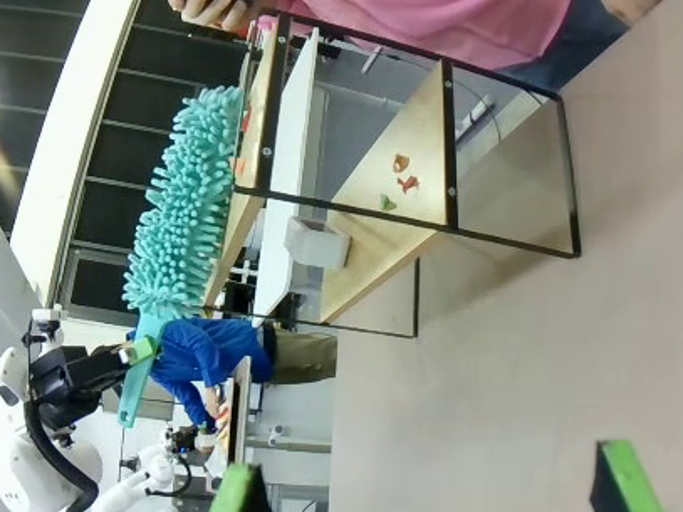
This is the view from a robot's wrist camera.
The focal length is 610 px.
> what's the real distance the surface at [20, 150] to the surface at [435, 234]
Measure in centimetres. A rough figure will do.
About 532 centimetres.
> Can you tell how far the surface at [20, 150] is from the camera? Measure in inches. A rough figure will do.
I'd say 193 inches.
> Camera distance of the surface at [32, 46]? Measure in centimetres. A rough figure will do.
About 506 centimetres from the camera.
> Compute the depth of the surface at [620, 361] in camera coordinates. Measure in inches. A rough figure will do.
Looks like 20 inches.
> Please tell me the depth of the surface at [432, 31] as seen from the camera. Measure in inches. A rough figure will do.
Roughly 28 inches from the viewpoint.
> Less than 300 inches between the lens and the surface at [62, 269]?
Yes.
